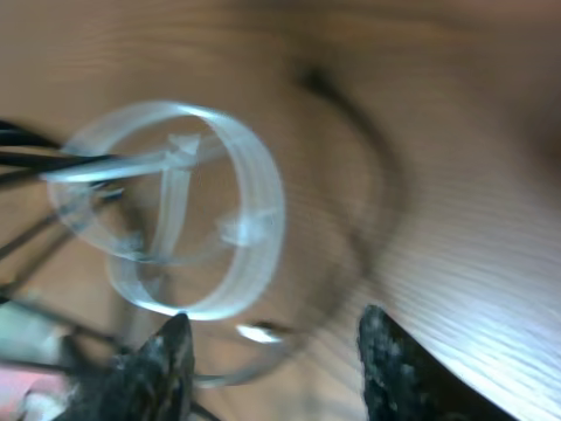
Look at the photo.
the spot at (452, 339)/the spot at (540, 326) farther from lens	spot at (452, 339)
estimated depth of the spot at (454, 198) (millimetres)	161
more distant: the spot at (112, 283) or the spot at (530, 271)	spot at (112, 283)
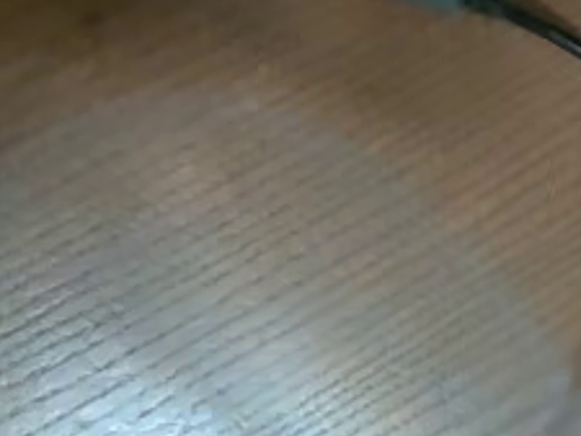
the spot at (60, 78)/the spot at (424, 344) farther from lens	spot at (424, 344)
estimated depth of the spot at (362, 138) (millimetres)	199
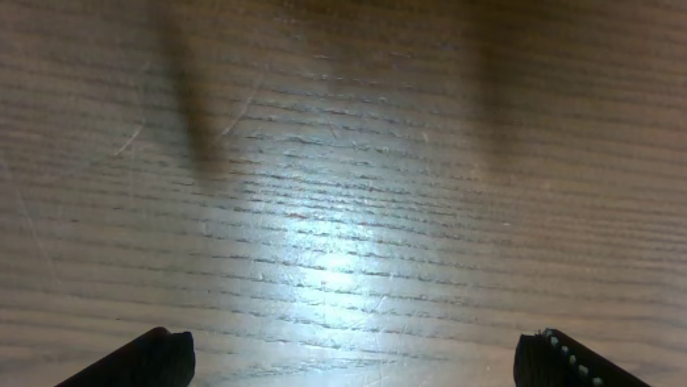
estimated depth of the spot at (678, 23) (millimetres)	110
